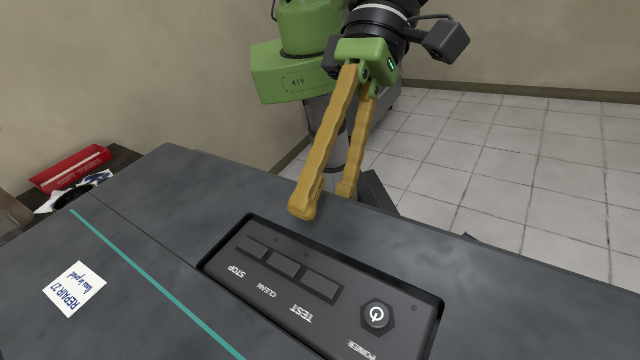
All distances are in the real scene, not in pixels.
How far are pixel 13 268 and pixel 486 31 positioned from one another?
257.1 cm

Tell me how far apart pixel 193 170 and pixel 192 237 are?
125 mm

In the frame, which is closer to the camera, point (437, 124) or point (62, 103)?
point (62, 103)

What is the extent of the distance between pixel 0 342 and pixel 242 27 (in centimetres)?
146.7

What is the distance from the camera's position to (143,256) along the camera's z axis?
26.9cm

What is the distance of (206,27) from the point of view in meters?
1.220

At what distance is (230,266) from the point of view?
245 mm

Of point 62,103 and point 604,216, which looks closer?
point 62,103

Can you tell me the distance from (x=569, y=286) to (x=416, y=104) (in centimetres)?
231.0

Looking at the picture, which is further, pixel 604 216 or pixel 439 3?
pixel 439 3

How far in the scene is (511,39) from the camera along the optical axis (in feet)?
6.312

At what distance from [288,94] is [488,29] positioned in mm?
1984

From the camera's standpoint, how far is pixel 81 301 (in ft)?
0.794

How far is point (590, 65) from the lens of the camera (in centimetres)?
178.5

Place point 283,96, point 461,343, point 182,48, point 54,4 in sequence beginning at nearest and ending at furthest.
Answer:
point 461,343 → point 283,96 → point 54,4 → point 182,48

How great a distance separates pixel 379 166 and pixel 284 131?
67.8 cm

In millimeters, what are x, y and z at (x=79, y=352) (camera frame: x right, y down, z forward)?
(-185, 133, 208)

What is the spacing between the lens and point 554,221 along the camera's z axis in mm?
1252

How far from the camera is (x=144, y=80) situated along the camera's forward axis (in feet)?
3.512

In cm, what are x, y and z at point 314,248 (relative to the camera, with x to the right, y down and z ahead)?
(-0.5, 6.2, 24.6)

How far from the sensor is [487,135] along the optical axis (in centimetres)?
180.8

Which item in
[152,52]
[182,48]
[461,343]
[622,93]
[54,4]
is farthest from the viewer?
[622,93]

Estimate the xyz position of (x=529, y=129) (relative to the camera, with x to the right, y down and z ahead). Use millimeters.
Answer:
(1379, -332, 1778)
